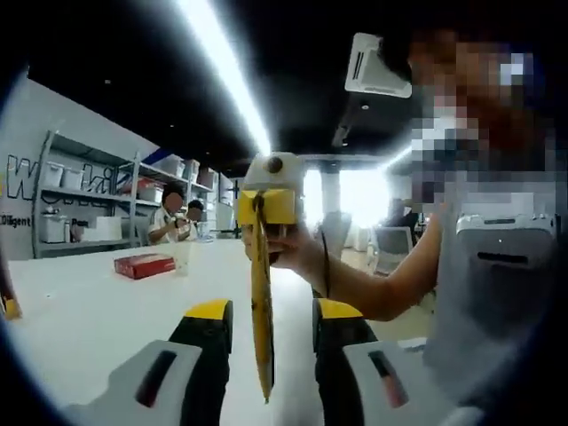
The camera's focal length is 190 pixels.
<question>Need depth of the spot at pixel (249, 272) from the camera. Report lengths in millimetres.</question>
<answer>Its depth is about 696 millimetres.</answer>
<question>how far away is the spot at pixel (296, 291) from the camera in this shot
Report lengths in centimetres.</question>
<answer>I'd estimate 48.0 centimetres.</answer>
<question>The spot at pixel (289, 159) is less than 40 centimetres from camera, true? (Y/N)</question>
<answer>Y</answer>
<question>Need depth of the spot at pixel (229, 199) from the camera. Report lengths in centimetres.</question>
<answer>Looks like 231.2 centimetres.</answer>
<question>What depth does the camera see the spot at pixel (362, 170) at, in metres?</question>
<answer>Looks like 4.605 metres.</answer>
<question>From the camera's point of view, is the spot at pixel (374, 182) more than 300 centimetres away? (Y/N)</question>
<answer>Y</answer>
